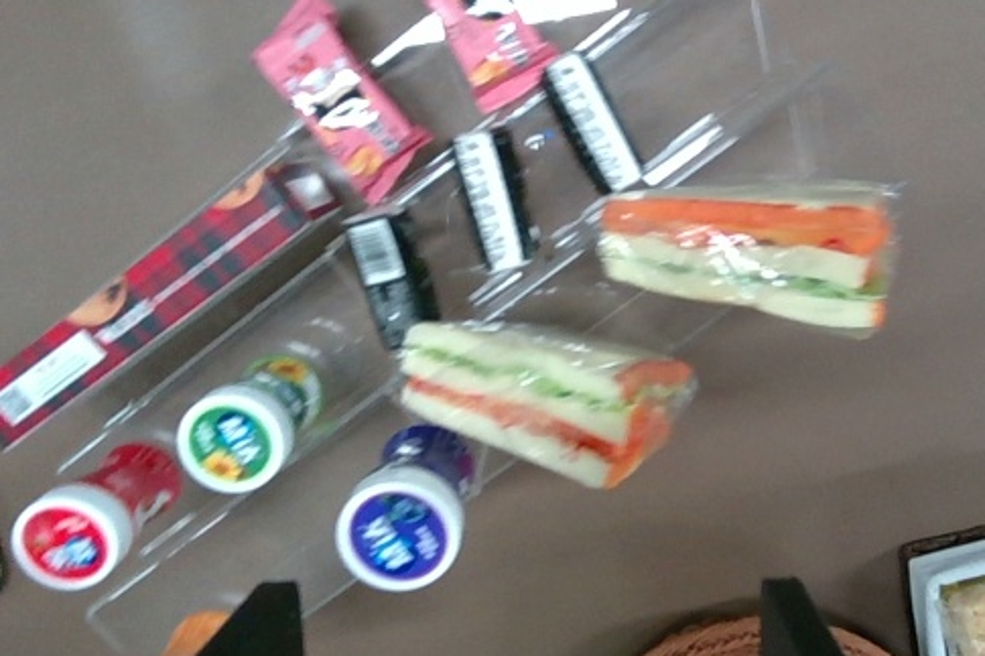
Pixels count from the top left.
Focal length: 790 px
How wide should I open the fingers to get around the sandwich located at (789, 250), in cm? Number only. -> 5.4
